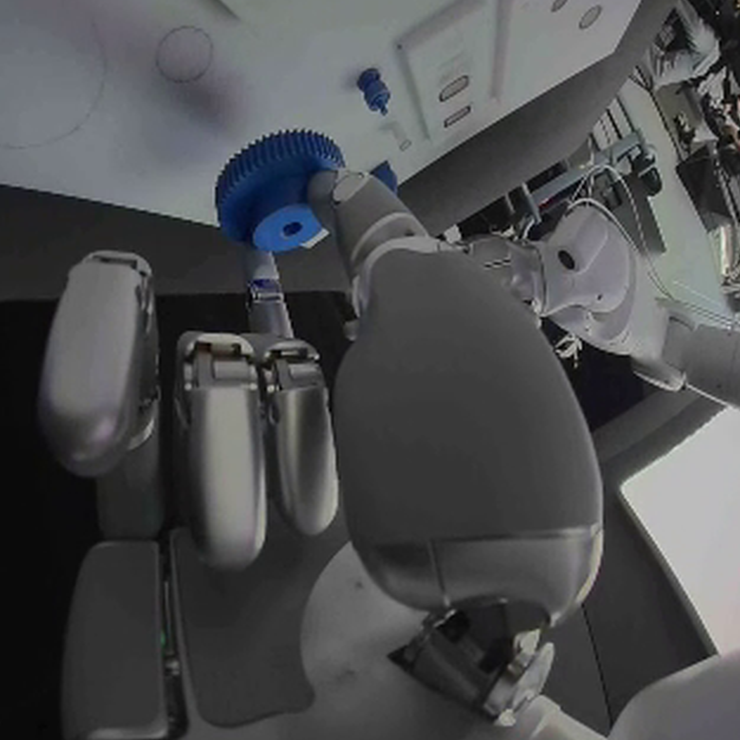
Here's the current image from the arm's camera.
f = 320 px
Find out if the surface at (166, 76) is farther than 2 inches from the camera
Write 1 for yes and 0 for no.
1

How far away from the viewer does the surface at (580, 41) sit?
6.6 inches

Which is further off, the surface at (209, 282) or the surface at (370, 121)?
The surface at (209, 282)

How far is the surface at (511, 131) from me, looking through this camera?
12.4 inches

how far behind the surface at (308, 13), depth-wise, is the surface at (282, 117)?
2.1 inches

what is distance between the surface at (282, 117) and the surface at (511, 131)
11.9 inches

